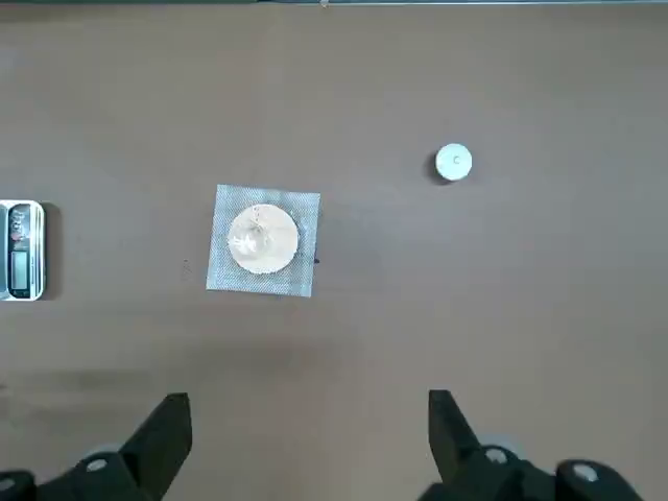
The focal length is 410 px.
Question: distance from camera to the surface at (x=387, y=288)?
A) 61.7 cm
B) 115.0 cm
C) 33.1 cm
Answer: A) 61.7 cm

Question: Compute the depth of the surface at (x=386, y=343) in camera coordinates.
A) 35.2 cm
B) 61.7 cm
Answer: B) 61.7 cm

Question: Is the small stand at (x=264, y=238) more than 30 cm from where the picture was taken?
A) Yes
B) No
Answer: A) Yes

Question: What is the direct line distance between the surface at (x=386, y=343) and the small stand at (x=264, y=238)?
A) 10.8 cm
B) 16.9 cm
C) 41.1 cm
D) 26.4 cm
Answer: D) 26.4 cm

